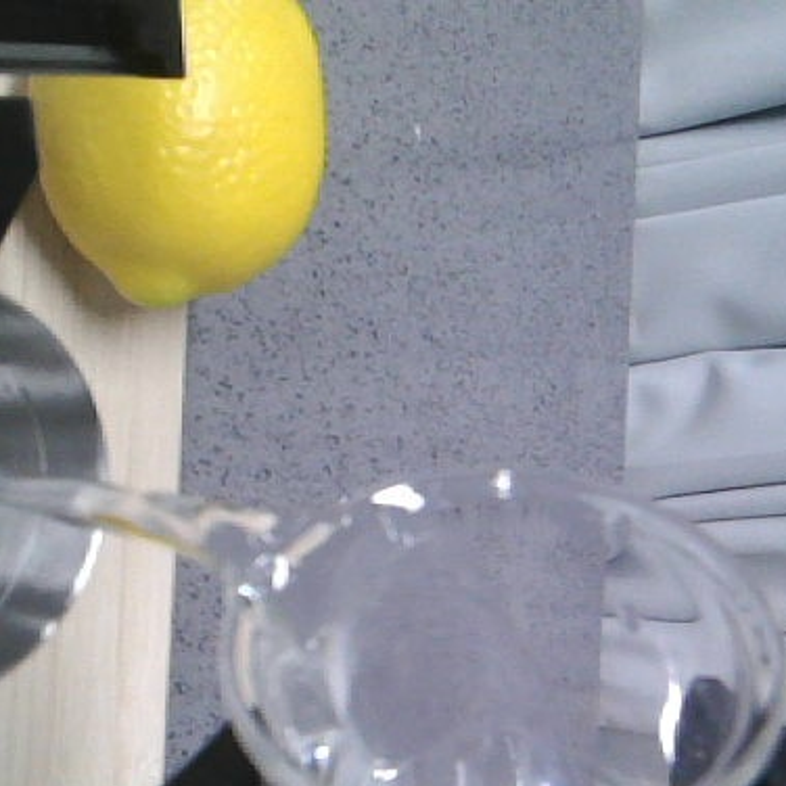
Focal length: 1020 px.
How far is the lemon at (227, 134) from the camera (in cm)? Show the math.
Physical size ≈ 6.7 cm
Opposite edges: (59, 222), (323, 85)
Apparent size = √((323 − 59)² + (222 − 85)²) = 297 px
Depth = focal length × physical size / apparent size = 1020 × 6.7 / 297 = 23.0 cm
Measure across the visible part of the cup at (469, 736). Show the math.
Physical size ≈ 4.9 cm
Opposite edges: (241, 736), (778, 736)
Apparent size = 778 − 241 = 537 px
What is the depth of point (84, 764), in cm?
26.5
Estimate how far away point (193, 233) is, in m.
0.221
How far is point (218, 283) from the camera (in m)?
0.241
